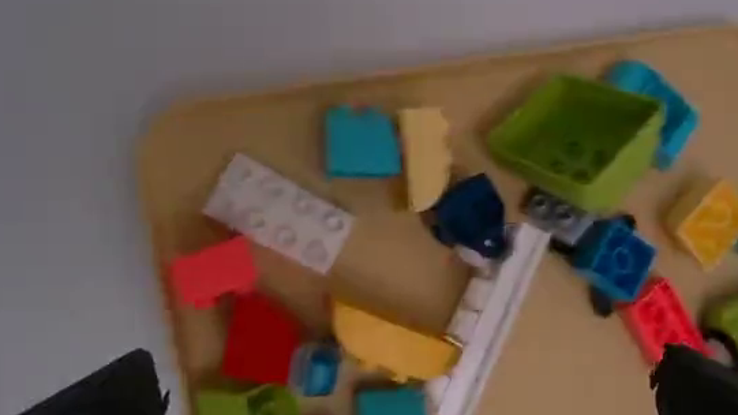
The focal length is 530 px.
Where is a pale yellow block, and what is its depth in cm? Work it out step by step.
Pixel: (424, 156)
Edge pixels: (421, 107), (434, 203)
Apparent span = √((434 - 421)² + (203 - 107)²) = 97 px
Physical span ≈ 4.6 cm
Distance from the camera = focal length × physical span / apparent span = 530 × 4.6 / 97 = 25.1 cm
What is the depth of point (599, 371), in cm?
30.2
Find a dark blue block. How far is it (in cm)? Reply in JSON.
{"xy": [472, 217], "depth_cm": 25.5}
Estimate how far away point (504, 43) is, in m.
0.305
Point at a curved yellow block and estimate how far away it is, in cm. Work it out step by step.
Pixel: (394, 344)
Edge pixels: (332, 326), (452, 367)
Apparent span = √((452 - 332)² + (367 - 326)²) = 127 px
Physical span ≈ 5.9 cm
Distance from the camera = focal length × physical span / apparent span = 530 × 5.9 / 127 = 24.6 cm
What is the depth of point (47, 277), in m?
0.233
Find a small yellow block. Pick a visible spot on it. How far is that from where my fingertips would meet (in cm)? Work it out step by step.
Where the fingertips would meet: pixel (411, 377), depth ≈ 9.5 cm
Small yellow block: pixel (710, 221), depth ≈ 30.7 cm
Forward = object depth - fingertip depth = 30.7 - 9.5 = 21.2 cm
Right of the fingertips ≈ 17.4 cm
Down from the fingertips ≈ -1.3 cm
Distance = √(forward² + right² + down²) = √(21.2² + 17.4² + (-1.3)²) = 27.5 cm
